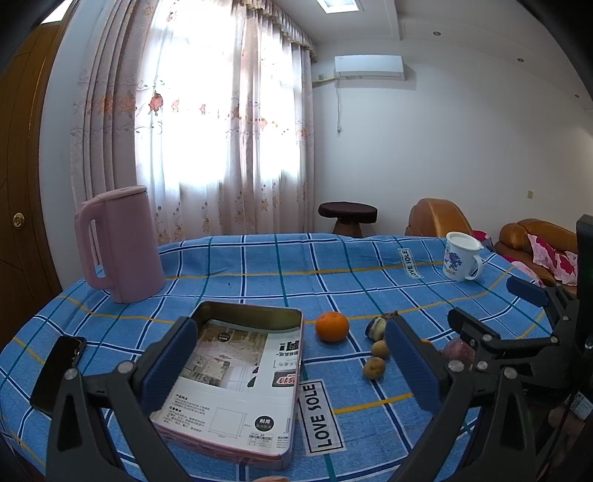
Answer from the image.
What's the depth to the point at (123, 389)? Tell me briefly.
Estimated at 0.05m.
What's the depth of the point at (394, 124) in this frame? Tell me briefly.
Approximately 2.04m.
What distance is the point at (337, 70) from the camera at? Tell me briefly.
1.94m.
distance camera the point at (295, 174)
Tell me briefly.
2.20m or so.
